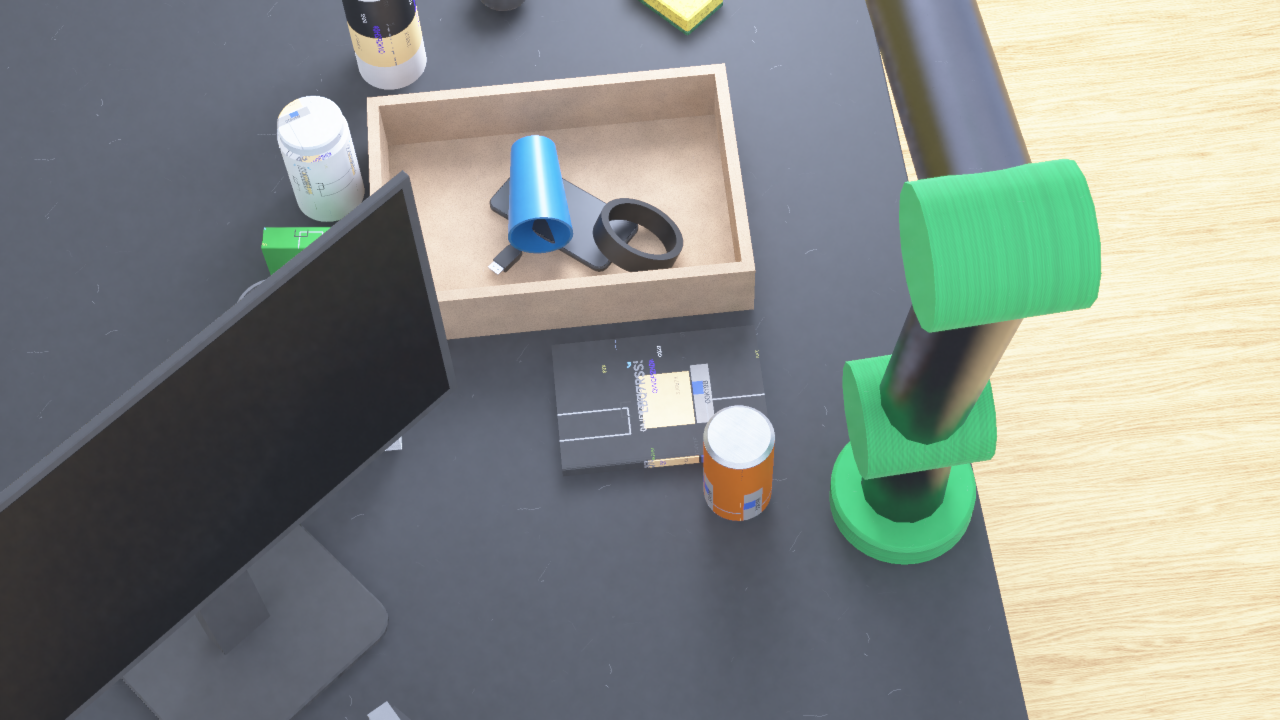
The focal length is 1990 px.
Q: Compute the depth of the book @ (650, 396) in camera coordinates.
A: 1.98 metres.
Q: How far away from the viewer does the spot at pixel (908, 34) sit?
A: 1.47 metres.
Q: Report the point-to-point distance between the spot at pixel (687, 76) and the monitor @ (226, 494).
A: 0.72 metres.
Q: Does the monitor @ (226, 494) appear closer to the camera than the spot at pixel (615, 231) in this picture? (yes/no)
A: Yes.
